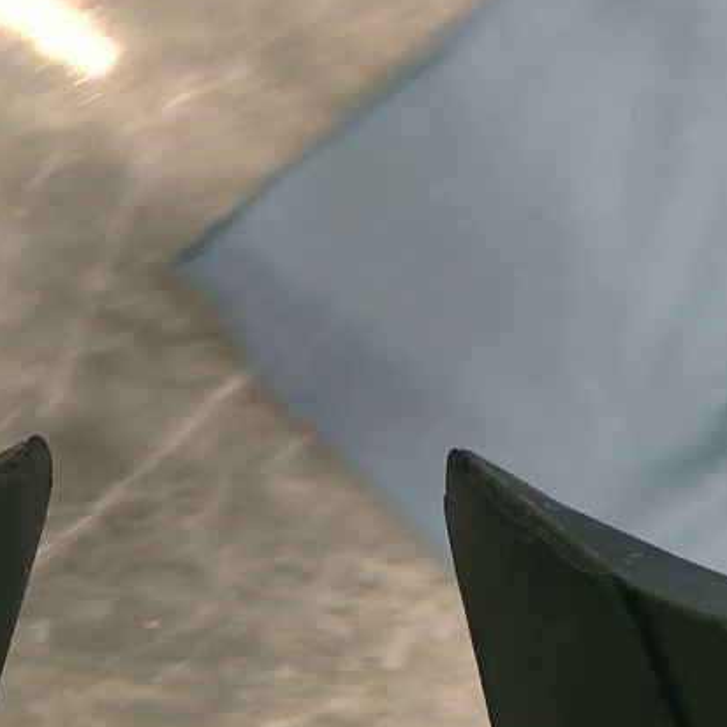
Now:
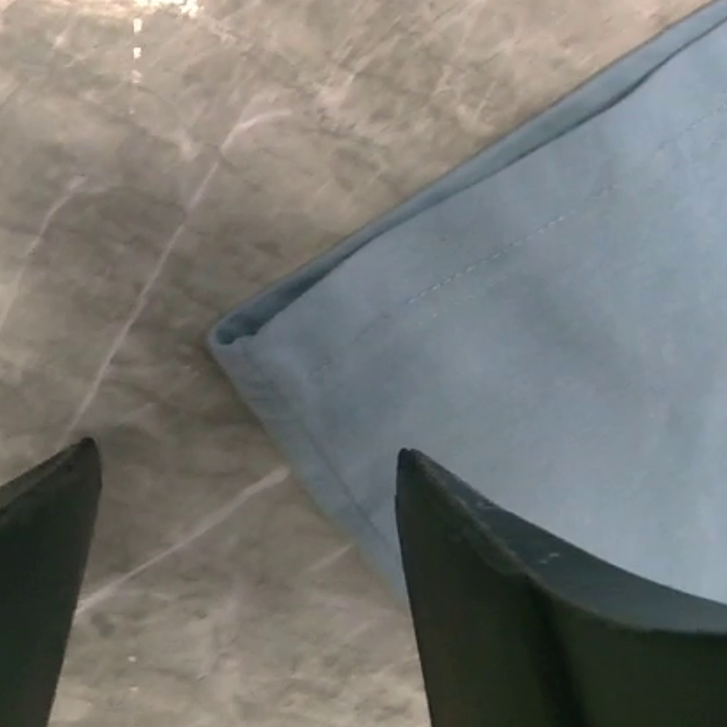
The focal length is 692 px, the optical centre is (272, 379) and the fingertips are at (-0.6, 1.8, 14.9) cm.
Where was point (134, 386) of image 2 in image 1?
[115, 316]
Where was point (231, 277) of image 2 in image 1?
[181, 218]
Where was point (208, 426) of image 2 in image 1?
[178, 344]
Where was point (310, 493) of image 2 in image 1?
[271, 393]
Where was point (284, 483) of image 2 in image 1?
[246, 386]
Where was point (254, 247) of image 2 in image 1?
[194, 194]
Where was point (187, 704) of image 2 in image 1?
[192, 596]
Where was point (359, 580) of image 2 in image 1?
[322, 466]
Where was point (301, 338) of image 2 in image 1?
[243, 261]
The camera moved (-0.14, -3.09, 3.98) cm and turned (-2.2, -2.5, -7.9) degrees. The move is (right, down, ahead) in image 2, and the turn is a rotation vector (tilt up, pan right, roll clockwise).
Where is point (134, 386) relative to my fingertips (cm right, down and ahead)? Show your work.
Match in image 1: (115, 316)
Lens distortion: small
Without the rotation = (115, 316) rotated by (2.2, 2.5, 7.9) degrees = (158, 271)
Shift in y = 271 − 386 = -115 px
Pixels from centre = 271 − 379 = -108 px
Depth = (focal length × move down − pixels from centre × move ahead) ÷ shift = (692 × (-3.09) − (-108) × 3.98) ÷ (-115) = (-2138.28 − (-429.84)) ÷ (-115) = -1708.44 ÷ (-115) = 14.9 cm
Right of the camera = (x − centre x) × depth ÷ focal length = (134 − 272) × 14.9 ÷ 692 = -3.0 cm
Down from the camera = (y − centre y) × depth ÷ focal length = (386 − 379) × 14.9 ÷ 692 = 0.2 cm
From the fingertips = (right, down, depth) − fingertips = (-3.0, 0.2, 14.9) − (-0.6, 1.8, 14.9) = (-2.4, -1.6, 0.0) cm
If I closed now, would that point be between the fingertips? maybe
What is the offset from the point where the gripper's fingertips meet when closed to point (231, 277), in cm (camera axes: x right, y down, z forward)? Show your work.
Match in image 1: (181, 218)
Lens distortion: small
Without the rotation = (181, 218) rotated by (2.2, 2.5, 7.9) degrees = (236, 182)
Shift in y = 182 − 277 = -95 px
Pixels from centre = 182 − 379 = -197 px
Depth = (focal length × move down − pixels from centre × move ahead) ÷ shift = (692 × (-3.09) − (-197) × 3.98) ÷ (-95) = (-2138.28 − (-784.06)) ÷ (-95) = -1354.22 ÷ (-95) = 14.3 cm
Right of the camera = (x − centre x) × depth ÷ focal length = (231 − 272) × 14.3 ÷ 692 = -0.8 cm
Down from the camera = (y − centre y) × depth ÷ focal length = (277 − 379) × 14.3 ÷ 692 = -2.1 cm
From the fingertips = (right, down, depth) − fingertips = (-0.8, -2.1, 14.3) − (-0.6, 1.8, 14.9) = (-0.2, -3.9, -0.6) cm
If I closed now, would that point be between the fingertips? no
